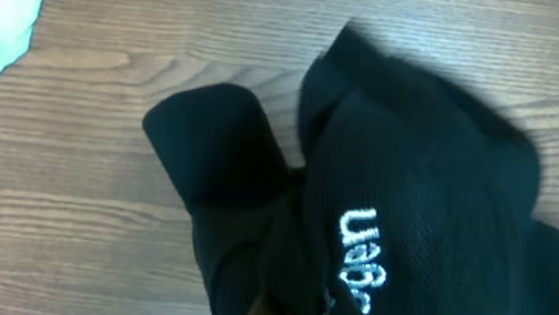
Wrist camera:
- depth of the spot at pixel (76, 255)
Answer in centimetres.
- I'd say 43.0cm.
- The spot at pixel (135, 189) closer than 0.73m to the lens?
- yes
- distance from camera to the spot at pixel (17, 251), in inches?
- Depth: 17.0in.
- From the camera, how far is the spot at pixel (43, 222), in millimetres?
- Roughly 431mm from the viewpoint.
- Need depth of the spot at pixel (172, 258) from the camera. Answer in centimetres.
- Maybe 42.8cm.
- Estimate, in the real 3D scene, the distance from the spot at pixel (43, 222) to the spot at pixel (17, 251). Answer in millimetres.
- About 32mm apart.
